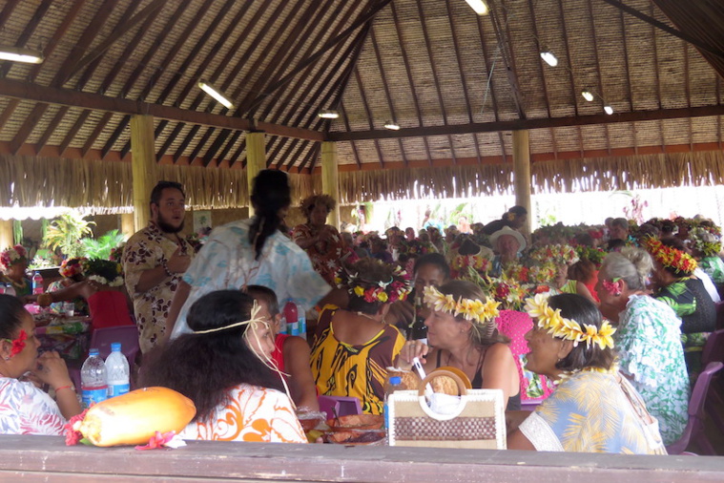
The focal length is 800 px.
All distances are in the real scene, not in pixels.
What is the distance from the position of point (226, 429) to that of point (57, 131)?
10740mm

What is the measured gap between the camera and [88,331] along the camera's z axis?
6641 millimetres

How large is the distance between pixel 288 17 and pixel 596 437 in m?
10.8

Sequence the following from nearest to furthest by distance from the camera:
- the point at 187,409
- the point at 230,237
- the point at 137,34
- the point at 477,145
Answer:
the point at 187,409
the point at 230,237
the point at 137,34
the point at 477,145

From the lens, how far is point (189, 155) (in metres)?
15.4

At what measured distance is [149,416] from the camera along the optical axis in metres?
1.72

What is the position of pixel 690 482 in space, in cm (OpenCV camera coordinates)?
(58, 42, 141)

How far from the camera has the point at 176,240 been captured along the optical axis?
4.88 m

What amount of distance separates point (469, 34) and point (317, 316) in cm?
983

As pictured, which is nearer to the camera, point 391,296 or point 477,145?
point 391,296

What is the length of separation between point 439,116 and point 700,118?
539 cm

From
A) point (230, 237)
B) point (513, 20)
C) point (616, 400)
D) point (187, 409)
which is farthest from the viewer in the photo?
point (513, 20)

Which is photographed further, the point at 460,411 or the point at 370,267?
the point at 370,267

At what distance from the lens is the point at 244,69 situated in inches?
508

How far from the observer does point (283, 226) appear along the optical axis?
164 inches

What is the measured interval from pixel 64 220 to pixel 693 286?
42.2 ft

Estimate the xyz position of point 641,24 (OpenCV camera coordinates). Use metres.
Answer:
(4.91, -3.82, 14.09)

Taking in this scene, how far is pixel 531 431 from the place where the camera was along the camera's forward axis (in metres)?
2.45

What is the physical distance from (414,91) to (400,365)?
12796 millimetres

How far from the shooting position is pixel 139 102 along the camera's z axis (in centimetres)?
1089

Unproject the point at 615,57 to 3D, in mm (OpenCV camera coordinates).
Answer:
(4695, -3397, 14820)

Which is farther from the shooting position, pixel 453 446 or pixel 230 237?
pixel 230 237

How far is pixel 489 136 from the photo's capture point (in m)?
17.8
